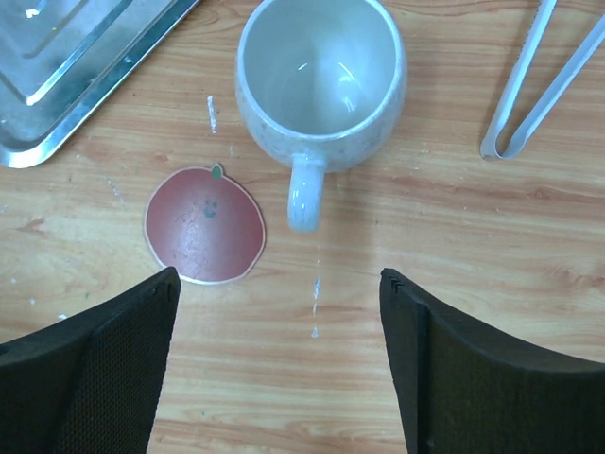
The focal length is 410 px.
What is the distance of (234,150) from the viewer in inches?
11.27

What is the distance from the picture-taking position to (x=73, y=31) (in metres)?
0.288

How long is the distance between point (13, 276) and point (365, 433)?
0.934ft

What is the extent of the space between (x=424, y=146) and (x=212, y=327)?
197 millimetres

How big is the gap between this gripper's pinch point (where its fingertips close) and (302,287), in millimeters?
140

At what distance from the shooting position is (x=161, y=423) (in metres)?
0.299

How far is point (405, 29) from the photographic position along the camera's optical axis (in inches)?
10.80

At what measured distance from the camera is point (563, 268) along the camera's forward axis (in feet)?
0.903

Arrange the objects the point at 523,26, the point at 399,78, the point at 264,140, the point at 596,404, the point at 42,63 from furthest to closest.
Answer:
1. the point at 42,63
2. the point at 523,26
3. the point at 264,140
4. the point at 399,78
5. the point at 596,404

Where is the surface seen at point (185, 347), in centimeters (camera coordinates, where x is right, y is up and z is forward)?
(-8.5, -8.8, 29.5)

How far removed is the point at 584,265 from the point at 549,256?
0.024 meters

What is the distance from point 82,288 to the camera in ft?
0.977

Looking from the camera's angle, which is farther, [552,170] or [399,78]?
[552,170]

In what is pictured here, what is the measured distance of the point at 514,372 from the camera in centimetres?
5.9

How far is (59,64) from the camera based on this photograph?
0.949 feet

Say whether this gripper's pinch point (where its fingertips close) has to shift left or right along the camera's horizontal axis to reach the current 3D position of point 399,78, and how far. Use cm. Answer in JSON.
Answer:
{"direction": "right", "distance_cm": 5.3}

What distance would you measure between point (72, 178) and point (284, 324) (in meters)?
0.188

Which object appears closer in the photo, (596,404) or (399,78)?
(596,404)

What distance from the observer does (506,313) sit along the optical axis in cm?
27.9

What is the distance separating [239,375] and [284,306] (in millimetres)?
60

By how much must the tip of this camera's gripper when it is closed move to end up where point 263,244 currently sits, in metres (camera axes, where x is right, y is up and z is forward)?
(-0.020, 0.006, 0.138)

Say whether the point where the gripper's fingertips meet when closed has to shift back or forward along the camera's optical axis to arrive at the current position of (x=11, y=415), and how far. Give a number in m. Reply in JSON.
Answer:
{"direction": "back", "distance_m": 0.089}

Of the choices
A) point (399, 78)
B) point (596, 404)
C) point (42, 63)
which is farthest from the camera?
point (42, 63)

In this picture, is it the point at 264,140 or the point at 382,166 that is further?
the point at 382,166

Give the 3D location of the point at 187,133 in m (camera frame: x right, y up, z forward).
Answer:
(-0.082, 0.066, 0.288)

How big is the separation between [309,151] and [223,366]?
6.95 inches

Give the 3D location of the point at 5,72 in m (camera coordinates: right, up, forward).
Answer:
(-0.219, 0.114, 0.292)
